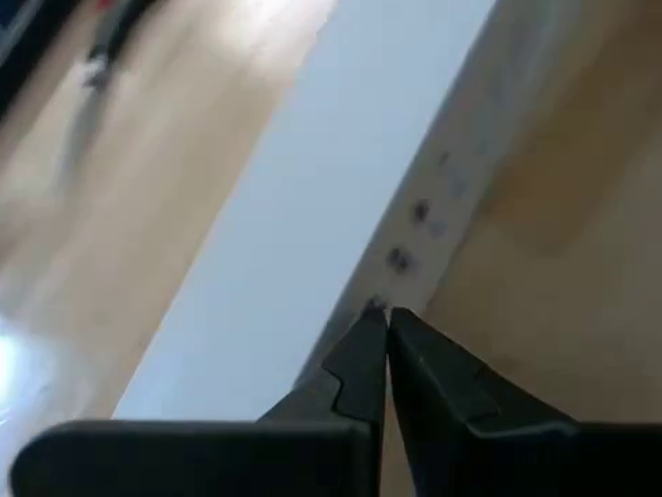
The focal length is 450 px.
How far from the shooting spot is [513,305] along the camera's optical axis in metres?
0.136

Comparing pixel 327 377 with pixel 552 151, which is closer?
pixel 327 377

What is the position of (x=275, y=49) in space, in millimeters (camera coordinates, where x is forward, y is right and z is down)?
(226, -28, -100)

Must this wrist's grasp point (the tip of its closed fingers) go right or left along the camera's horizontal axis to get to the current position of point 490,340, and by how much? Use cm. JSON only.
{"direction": "right", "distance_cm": 3.7}

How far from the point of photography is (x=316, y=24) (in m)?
0.216

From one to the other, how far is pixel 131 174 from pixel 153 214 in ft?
0.125

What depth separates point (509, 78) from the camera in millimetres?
134

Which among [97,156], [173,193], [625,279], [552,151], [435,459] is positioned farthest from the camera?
[97,156]

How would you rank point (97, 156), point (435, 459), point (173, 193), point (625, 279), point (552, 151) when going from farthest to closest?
point (97, 156) → point (173, 193) → point (552, 151) → point (625, 279) → point (435, 459)

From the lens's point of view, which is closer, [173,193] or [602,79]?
[602,79]

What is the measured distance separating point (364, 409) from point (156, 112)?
24.8 centimetres

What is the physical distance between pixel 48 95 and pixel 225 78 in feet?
0.601

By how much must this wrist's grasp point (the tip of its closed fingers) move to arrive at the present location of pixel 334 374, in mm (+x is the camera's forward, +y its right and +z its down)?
(-39, -12, 0)

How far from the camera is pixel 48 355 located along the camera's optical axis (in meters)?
0.242

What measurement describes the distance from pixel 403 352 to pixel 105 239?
0.217 m

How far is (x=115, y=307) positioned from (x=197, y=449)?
0.712 feet

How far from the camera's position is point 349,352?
0.079 m

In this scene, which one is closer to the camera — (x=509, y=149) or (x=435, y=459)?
(x=435, y=459)

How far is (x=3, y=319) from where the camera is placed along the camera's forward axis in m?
0.275

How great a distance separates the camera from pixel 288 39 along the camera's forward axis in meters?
0.223

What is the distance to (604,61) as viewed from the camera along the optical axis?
5.64 inches

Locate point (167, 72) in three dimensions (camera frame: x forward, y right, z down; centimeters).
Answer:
(26.7, -9.7, -10.4)

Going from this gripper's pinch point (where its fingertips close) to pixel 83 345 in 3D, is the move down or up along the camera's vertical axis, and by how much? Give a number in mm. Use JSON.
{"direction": "down", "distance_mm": 30}

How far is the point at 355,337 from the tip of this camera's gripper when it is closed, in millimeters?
25

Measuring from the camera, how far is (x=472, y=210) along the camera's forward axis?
0.488 feet

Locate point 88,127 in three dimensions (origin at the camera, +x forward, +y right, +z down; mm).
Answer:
(294, -158, -79)

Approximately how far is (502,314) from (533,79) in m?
0.079
